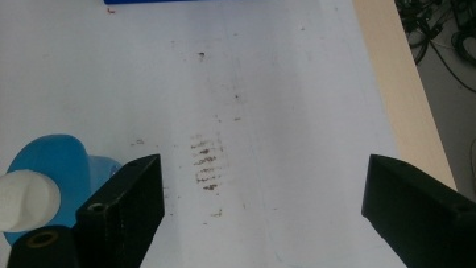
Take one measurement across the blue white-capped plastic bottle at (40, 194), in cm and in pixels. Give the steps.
Actual size ≈ 7.1 cm
Edges: (6, 237), (81, 144)
Size in pixels = √((81 − 6)² + (237 − 144)²) = 119 px
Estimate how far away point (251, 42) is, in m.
0.402
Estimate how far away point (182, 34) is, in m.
0.390
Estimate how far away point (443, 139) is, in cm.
117.4
